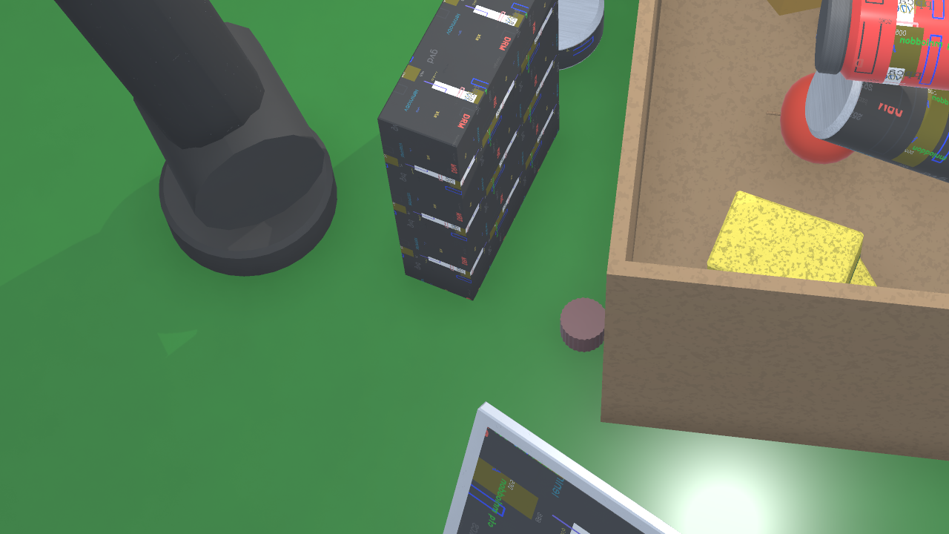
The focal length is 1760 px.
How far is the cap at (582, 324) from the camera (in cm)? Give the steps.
Actual size ~ 3.7 cm
Edge pixels: (582, 297), (582, 351)
Apparent size = 351 - 297 = 54 px
Distance from the camera = focal length * actual size / apparent size = 1760 * 3.7 / 54 = 120.6 cm
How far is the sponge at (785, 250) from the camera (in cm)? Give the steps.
Actual size ~ 9.1 cm
Edge pixels: (721, 229), (853, 273)
Apparent size = sqrt((853 - 721)**2 + (273 - 229)**2) = 139 px
Distance from the camera = focal length * actual size / apparent size = 1760 * 9.1 / 139 = 115.2 cm
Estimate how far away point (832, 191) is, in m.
1.27
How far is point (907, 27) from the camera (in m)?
1.10
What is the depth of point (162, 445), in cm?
120.4
